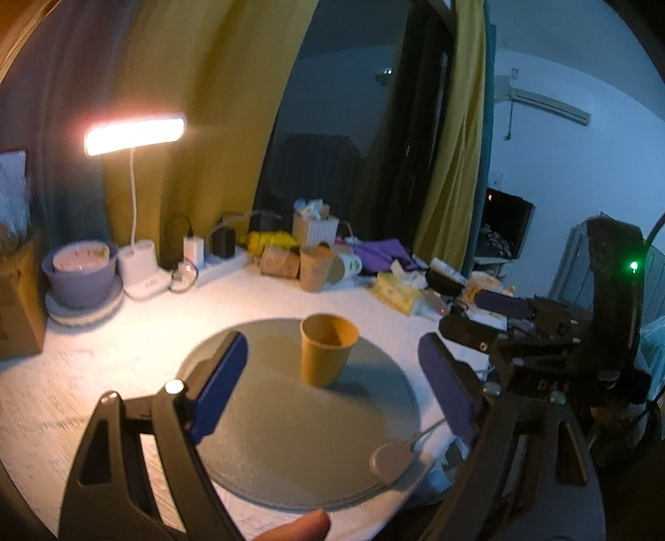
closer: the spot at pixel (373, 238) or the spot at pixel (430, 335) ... The spot at pixel (430, 335).
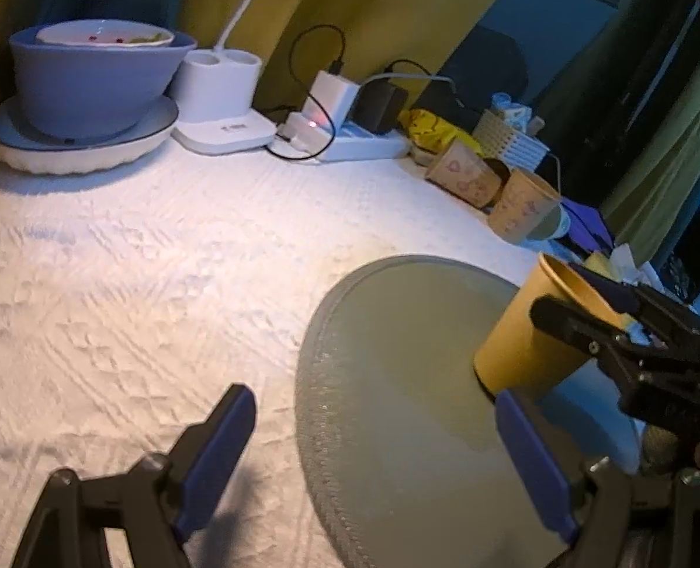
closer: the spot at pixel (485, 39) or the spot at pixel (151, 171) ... The spot at pixel (151, 171).
